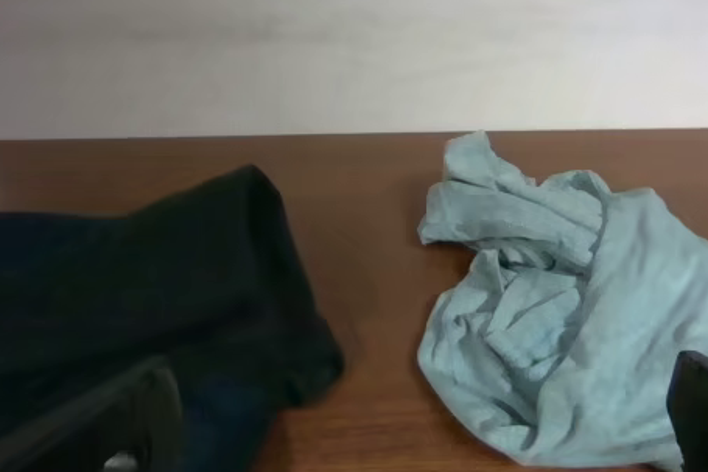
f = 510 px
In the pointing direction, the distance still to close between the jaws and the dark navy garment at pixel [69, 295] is 6 in.
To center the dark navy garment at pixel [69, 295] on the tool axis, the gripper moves 8 in left and 4 in down.
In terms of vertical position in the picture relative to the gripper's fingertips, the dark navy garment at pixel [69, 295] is further up.
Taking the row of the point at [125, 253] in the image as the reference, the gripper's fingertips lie below it.
